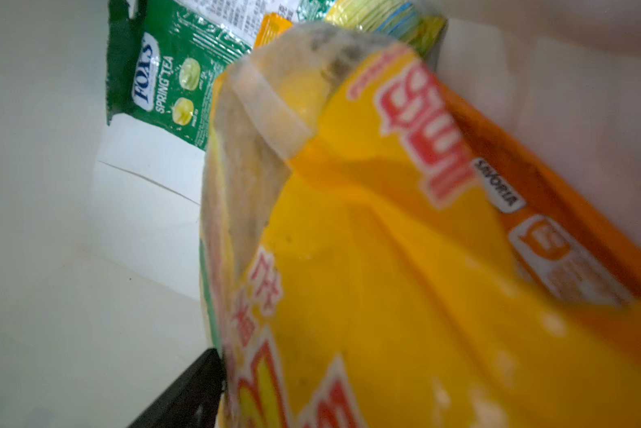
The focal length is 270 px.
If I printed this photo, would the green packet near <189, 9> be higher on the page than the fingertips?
Yes.
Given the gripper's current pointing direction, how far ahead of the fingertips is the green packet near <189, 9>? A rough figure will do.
Estimated 13 centimeters.
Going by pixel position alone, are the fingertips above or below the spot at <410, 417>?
In the image, the fingertips are above the spot at <410, 417>.
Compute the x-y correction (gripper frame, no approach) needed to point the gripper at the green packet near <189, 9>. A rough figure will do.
The gripper should go 8 centimeters to the left and 11 centimeters up.
